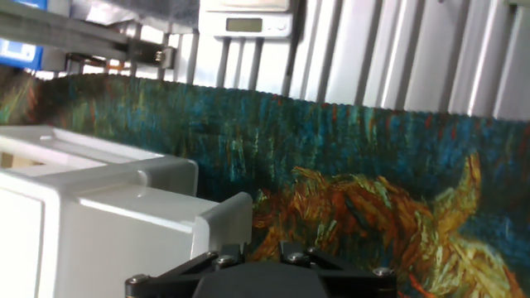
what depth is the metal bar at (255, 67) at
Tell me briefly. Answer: The metal bar at (255, 67) sits about 0.418 metres away.
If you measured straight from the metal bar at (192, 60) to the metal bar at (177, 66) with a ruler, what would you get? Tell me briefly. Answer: I get 0.021 metres.
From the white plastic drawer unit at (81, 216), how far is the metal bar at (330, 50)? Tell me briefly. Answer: Around 0.278 metres.
